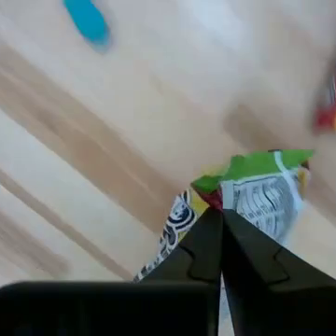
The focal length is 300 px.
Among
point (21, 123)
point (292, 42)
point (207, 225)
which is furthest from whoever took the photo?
point (21, 123)

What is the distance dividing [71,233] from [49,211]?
0.076 feet

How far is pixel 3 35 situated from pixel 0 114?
0.177ft

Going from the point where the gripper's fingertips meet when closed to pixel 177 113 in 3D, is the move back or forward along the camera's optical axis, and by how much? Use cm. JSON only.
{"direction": "forward", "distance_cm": 10.7}

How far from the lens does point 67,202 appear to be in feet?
0.750

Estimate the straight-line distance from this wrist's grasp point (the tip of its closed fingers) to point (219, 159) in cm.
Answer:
11.3

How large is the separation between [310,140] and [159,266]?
18.3cm

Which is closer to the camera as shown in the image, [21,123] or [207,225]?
[207,225]

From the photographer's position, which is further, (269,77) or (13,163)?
(13,163)

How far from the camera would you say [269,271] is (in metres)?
0.060

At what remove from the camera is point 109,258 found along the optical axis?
0.231m

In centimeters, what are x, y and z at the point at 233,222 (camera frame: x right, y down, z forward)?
(1.9, 1.6, 8.8)

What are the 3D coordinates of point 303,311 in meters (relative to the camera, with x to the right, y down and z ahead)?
(0.020, 0.021, 0.042)

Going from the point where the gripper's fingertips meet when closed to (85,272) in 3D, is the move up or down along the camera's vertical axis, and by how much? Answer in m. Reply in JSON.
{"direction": "down", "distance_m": 0.060}

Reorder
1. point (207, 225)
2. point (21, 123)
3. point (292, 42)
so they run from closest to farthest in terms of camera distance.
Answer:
point (207, 225), point (292, 42), point (21, 123)

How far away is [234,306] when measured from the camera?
80mm

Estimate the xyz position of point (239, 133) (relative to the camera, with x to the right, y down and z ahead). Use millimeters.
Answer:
(51, -24, 213)

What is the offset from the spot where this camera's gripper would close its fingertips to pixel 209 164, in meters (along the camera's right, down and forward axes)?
(0.010, -0.022, 0.109)

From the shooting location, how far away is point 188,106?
0.700 ft

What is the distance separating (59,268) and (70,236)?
0.088ft

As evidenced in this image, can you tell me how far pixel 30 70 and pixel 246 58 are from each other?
0.151m

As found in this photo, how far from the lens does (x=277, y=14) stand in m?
0.201

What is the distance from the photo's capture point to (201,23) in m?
0.206

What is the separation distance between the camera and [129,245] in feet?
0.751

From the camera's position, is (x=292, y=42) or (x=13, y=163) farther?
(x=13, y=163)

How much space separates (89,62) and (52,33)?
0.102 ft

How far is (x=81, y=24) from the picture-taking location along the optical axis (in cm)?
20.6
